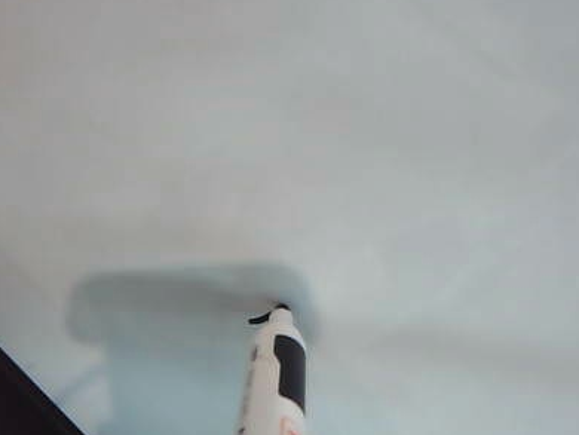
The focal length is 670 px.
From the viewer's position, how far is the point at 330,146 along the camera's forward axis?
0.167 metres

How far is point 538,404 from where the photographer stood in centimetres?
16.3

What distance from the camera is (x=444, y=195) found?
15.5cm

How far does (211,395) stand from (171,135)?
0.323 ft

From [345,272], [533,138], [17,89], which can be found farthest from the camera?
[17,89]

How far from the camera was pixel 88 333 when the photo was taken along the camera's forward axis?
0.272 meters

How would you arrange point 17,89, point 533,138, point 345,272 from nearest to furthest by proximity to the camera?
1. point 533,138
2. point 345,272
3. point 17,89

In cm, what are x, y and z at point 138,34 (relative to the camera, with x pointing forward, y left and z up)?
(18.8, 4.1, 4.9)

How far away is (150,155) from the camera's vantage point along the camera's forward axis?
0.206m

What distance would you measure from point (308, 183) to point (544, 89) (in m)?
0.064

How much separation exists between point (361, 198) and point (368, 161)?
1.0cm

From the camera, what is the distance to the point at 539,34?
0.425 ft

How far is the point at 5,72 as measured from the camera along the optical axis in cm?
23.0

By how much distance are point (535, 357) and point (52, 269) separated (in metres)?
0.186

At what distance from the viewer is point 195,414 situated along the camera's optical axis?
0.253 metres

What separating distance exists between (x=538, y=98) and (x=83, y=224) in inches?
6.47

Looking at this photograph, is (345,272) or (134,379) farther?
(134,379)

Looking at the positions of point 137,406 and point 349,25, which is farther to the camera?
point 137,406

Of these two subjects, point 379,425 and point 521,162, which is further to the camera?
point 379,425

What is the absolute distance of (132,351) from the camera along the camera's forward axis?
0.848 feet

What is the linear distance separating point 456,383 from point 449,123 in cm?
7.1

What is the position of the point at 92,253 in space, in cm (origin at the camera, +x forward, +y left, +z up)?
(24.5, 7.1, -1.3)

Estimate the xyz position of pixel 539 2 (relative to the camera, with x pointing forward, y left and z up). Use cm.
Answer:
(12.7, -4.6, 4.0)
